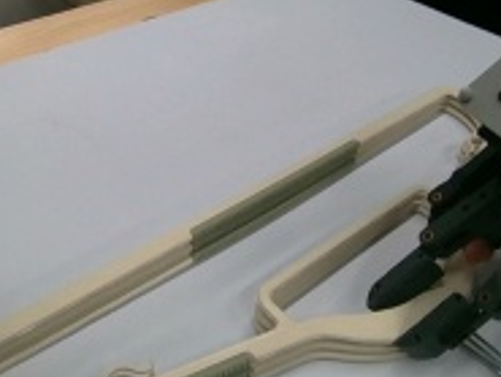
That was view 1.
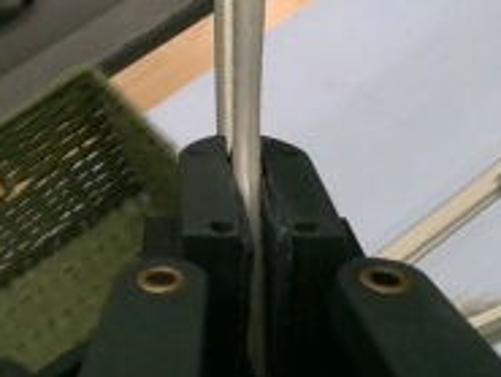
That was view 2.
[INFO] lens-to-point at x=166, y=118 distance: 19.6 inches
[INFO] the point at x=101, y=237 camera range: 16.6 inches
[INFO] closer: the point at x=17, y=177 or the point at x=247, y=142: The point at x=247, y=142
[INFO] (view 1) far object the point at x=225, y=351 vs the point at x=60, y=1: The point at x=60, y=1
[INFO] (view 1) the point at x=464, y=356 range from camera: 12.4 inches
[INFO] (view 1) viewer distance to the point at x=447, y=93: 19.9 inches
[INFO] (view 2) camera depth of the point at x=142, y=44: 62.5 inches
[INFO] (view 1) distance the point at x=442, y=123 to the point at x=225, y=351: 11.2 inches
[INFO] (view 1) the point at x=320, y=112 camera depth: 18.5 inches
